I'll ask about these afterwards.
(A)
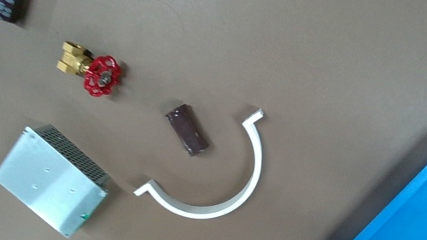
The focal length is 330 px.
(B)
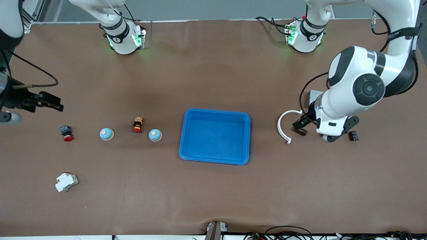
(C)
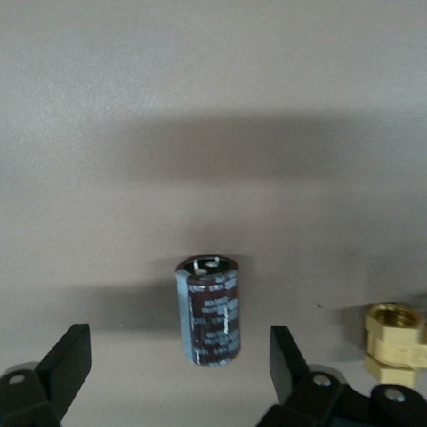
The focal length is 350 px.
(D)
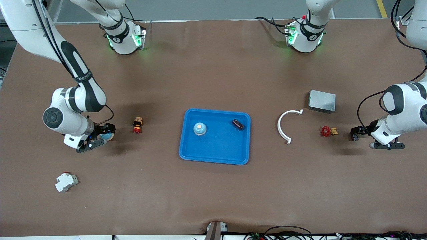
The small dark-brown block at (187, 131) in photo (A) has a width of 2.6 centimetres.
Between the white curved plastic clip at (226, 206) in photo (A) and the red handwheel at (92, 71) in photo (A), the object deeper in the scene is the white curved plastic clip.
